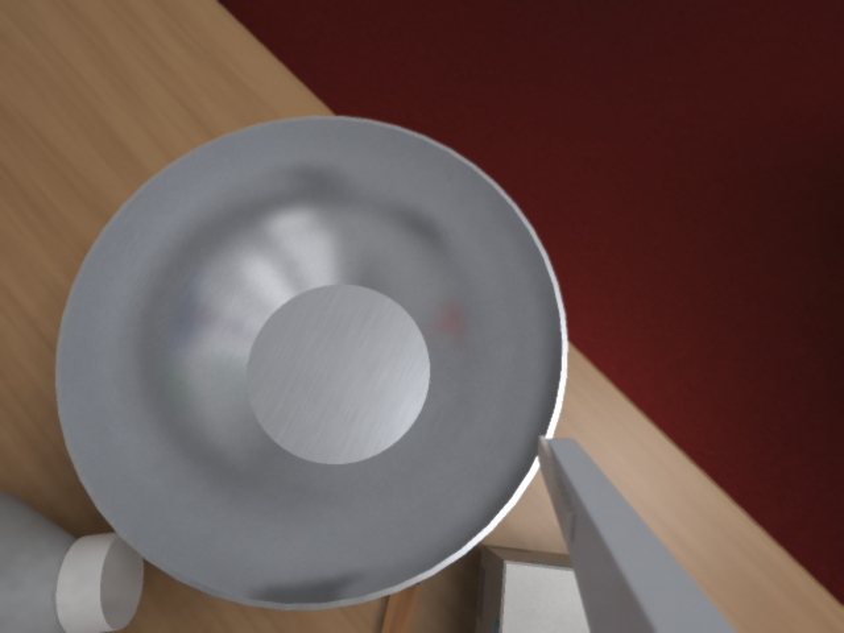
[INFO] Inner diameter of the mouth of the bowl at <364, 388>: 6 in
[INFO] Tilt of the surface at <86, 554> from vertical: 49°
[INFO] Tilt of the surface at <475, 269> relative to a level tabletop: 52°
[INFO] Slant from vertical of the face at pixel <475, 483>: 30°
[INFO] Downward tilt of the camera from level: 73°
